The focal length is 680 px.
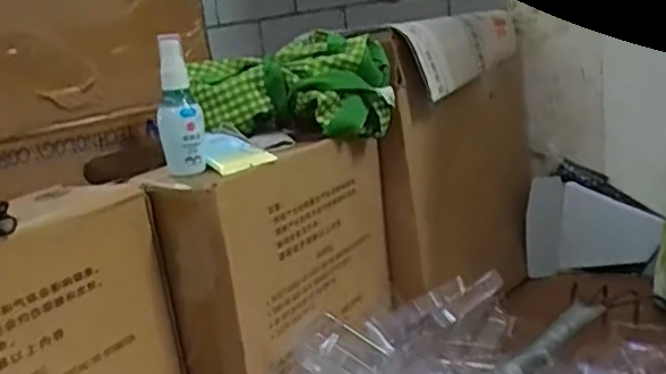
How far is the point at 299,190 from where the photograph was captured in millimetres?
650

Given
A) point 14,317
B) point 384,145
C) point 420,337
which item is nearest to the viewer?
point 14,317

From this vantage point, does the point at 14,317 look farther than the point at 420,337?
No

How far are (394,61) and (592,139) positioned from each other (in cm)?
39.1

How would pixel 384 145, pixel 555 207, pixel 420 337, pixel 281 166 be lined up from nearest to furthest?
pixel 281 166
pixel 420 337
pixel 384 145
pixel 555 207

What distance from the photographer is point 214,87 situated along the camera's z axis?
0.713 m

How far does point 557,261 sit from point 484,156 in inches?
8.72

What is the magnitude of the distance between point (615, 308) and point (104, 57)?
67.1 cm

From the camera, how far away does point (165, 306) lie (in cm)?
58.3

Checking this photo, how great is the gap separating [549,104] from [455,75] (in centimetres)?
28.5

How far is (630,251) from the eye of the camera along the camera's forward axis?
1.001m

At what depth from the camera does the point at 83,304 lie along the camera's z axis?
524 mm

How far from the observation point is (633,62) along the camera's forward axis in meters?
0.939

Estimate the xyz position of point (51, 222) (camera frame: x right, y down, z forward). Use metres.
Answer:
(-0.207, 0.026, 0.501)

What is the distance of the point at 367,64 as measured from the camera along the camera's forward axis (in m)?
0.713

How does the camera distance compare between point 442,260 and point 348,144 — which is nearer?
point 348,144

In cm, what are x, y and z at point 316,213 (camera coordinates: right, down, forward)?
(-1.6, 2.6, 67.6)

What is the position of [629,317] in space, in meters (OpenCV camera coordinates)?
(0.359, 0.158, 0.827)

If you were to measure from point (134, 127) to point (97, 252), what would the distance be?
29.1cm

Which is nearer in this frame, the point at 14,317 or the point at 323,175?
the point at 14,317

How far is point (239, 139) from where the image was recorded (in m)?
0.665

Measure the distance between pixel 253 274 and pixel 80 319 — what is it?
0.145 m

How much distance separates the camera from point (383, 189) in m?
0.790
